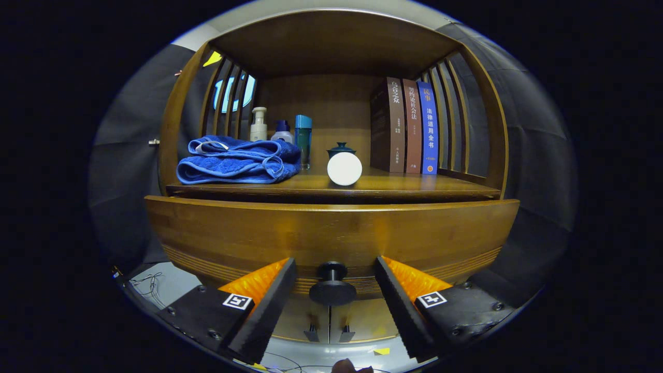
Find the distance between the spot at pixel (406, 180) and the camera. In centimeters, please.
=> 22.9
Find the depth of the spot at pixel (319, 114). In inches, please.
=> 18.3
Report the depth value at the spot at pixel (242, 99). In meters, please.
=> 0.362
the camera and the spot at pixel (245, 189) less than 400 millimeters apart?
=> Yes.
